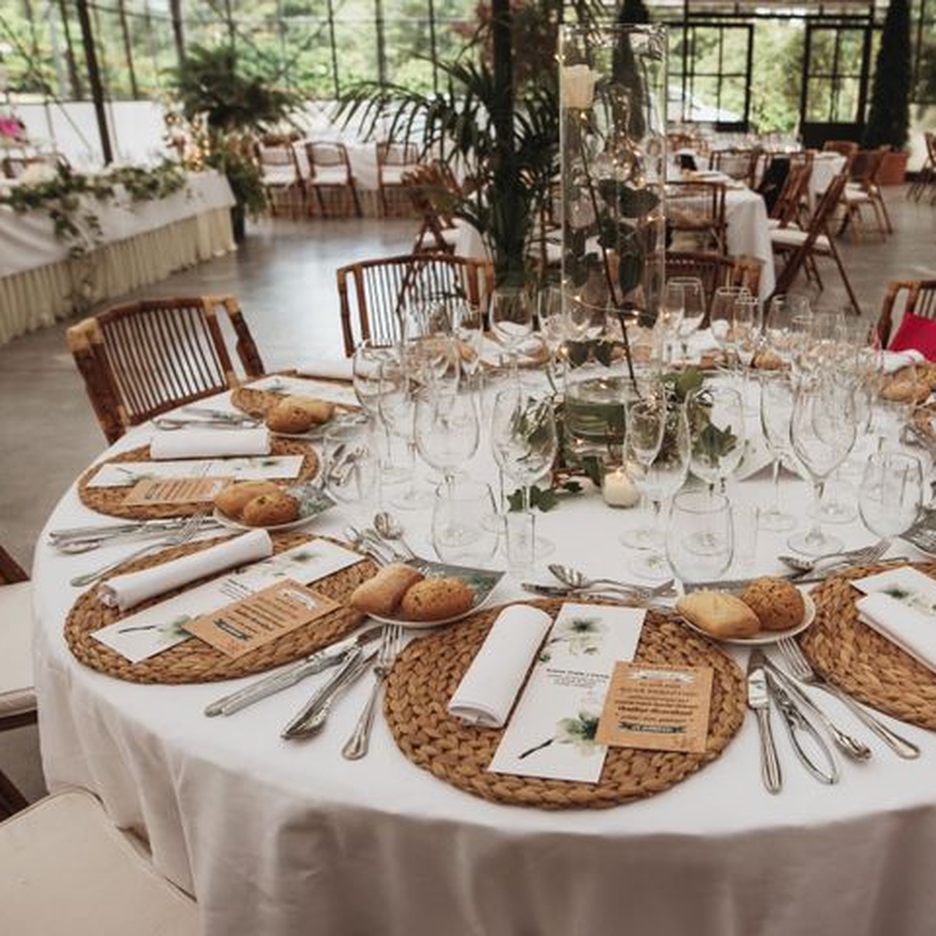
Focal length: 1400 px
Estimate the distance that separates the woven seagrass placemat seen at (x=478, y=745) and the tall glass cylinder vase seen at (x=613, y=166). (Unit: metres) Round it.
about 1.0 metres
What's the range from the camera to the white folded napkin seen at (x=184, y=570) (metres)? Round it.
about 1.6 metres
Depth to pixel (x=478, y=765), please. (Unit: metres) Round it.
about 1.3 metres
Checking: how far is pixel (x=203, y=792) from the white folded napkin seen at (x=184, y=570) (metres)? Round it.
about 0.3 metres
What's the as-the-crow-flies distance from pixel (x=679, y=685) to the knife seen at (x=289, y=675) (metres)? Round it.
about 0.4 metres
